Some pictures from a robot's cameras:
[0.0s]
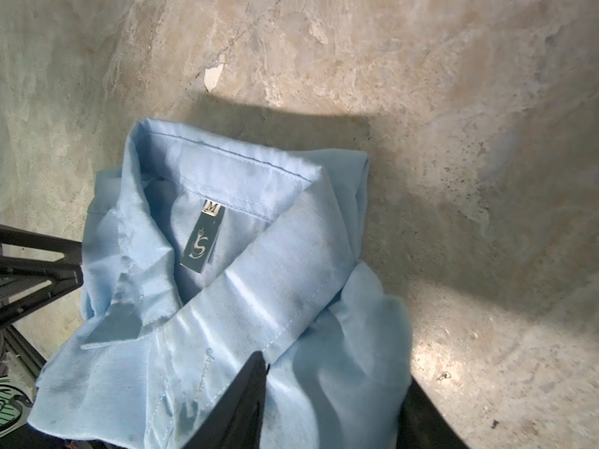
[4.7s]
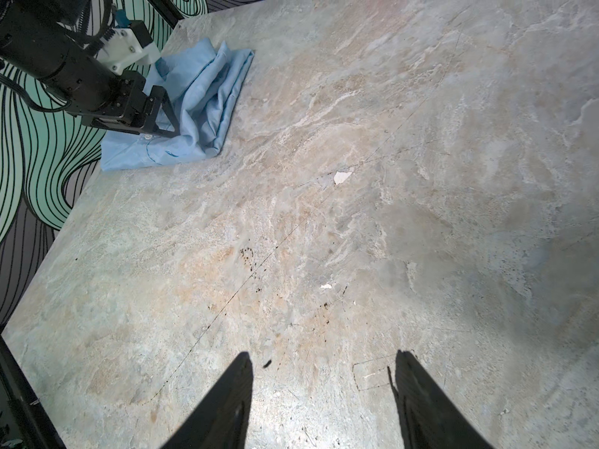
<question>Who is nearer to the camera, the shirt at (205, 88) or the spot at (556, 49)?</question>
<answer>The spot at (556, 49)</answer>
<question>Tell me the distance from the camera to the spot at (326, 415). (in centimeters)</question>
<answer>21.2 centimeters</answer>
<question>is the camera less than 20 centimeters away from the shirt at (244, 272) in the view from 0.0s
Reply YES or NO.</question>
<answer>YES</answer>
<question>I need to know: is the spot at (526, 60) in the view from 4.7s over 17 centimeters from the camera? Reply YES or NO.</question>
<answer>YES</answer>
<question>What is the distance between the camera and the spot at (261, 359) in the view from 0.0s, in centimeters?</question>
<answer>9.0 centimeters</answer>
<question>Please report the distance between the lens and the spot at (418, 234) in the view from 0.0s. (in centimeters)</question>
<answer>12.1 centimeters</answer>
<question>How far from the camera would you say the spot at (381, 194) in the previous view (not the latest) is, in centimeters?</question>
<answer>12.8 centimeters</answer>
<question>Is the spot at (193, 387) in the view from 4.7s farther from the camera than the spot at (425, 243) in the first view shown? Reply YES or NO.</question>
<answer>YES</answer>
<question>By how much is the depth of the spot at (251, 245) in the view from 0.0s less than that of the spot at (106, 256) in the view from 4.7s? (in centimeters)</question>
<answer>33.0 centimeters</answer>
